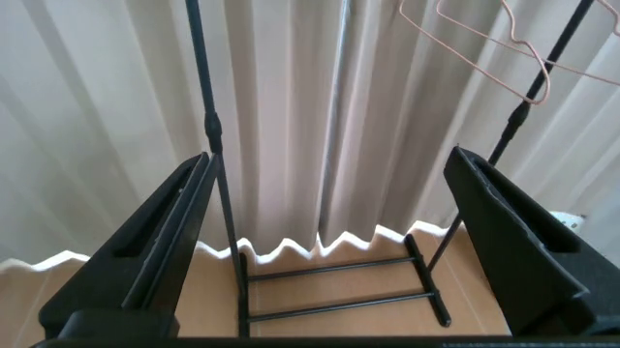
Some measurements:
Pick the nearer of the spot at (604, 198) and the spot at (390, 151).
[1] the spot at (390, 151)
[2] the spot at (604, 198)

[1]

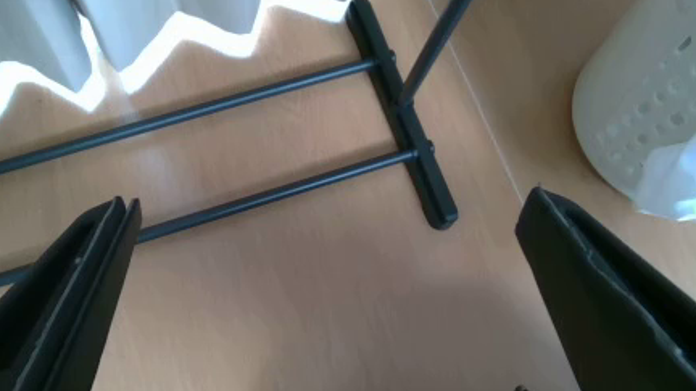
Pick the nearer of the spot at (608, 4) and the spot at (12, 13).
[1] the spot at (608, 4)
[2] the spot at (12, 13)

[2]

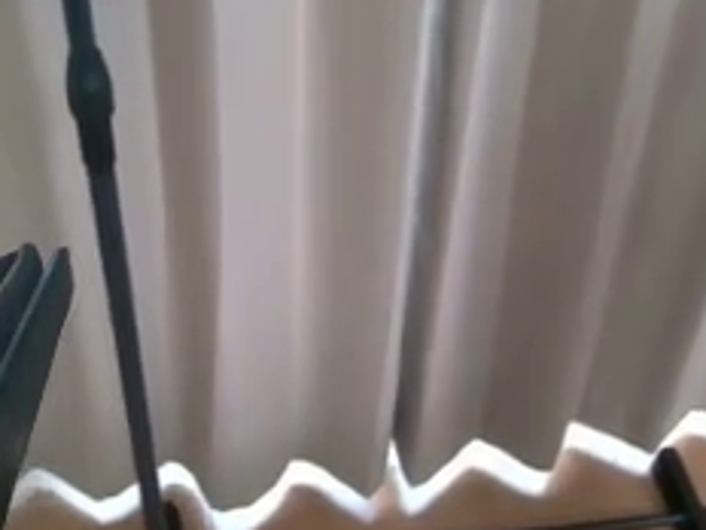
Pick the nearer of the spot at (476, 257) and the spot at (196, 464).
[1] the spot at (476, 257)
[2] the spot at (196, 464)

[1]

